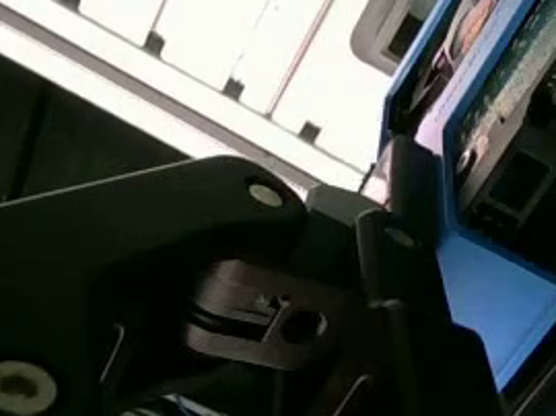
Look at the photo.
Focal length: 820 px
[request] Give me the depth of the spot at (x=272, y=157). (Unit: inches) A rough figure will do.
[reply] Roughly 16 inches
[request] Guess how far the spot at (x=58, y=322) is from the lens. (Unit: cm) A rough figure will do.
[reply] Roughly 8 centimeters
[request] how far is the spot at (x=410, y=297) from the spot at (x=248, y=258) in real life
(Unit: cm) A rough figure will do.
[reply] Roughly 2 centimeters
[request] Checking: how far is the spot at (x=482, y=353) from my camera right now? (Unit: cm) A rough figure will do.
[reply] Roughly 9 centimeters
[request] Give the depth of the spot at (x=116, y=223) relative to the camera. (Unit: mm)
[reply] Roughly 96 millimeters
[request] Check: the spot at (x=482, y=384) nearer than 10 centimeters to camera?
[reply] Yep
